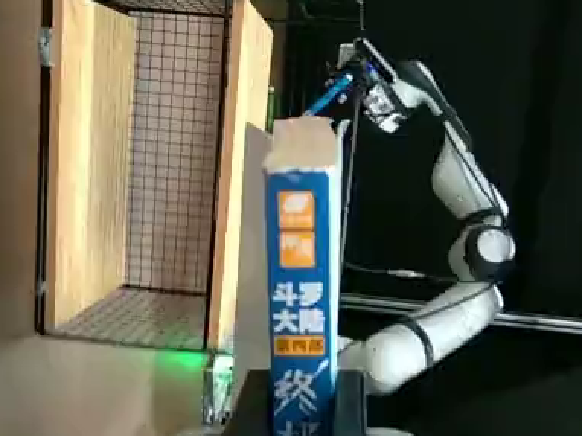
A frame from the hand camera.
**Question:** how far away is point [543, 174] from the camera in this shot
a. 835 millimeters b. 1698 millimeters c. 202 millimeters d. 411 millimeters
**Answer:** b.

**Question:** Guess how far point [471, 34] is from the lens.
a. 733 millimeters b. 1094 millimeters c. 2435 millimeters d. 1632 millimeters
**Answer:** d.

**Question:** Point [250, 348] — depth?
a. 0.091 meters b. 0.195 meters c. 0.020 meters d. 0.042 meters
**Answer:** b.

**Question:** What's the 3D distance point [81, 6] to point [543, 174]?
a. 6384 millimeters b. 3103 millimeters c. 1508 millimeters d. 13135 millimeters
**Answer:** c.

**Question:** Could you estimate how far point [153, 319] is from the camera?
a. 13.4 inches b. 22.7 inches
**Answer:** b.

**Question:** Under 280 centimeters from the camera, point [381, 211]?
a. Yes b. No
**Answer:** a.

